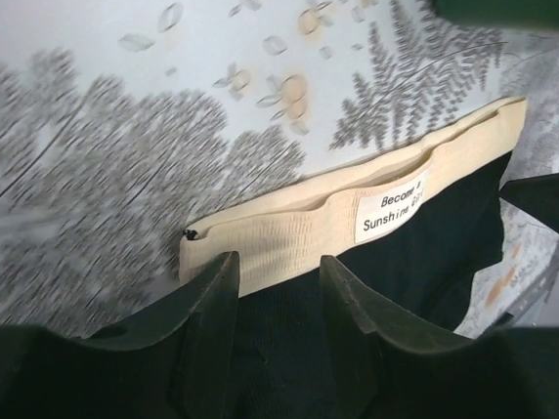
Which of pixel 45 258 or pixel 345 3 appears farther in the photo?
pixel 345 3

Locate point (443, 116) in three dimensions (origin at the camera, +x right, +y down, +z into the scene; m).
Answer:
(0.096, -0.054, 0.224)

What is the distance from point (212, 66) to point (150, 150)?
0.108 ft

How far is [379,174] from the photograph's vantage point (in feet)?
0.651

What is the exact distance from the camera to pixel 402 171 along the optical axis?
21.1 centimetres

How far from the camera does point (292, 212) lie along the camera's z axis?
6.53 inches

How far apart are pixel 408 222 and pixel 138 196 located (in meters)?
0.170

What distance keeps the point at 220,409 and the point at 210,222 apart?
62mm

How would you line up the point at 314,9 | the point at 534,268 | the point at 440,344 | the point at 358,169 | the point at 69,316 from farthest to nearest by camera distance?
the point at 534,268, the point at 358,169, the point at 314,9, the point at 69,316, the point at 440,344

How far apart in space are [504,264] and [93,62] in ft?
1.492

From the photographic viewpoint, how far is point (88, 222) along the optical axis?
0.369ft

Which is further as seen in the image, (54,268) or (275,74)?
(275,74)

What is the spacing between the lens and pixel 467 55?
0.218 meters

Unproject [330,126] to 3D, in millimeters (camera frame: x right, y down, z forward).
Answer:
(22, -36, 165)

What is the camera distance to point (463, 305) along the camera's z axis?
1.091 ft

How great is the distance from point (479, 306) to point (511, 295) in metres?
0.118

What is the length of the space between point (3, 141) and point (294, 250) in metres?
0.117

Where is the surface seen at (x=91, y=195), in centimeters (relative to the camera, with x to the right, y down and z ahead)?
(-5.4, -0.4, 11.0)

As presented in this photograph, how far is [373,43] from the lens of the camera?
0.165 metres

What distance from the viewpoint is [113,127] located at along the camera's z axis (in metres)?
0.108

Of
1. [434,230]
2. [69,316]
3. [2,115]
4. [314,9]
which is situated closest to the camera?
[2,115]

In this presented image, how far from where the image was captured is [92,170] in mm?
108
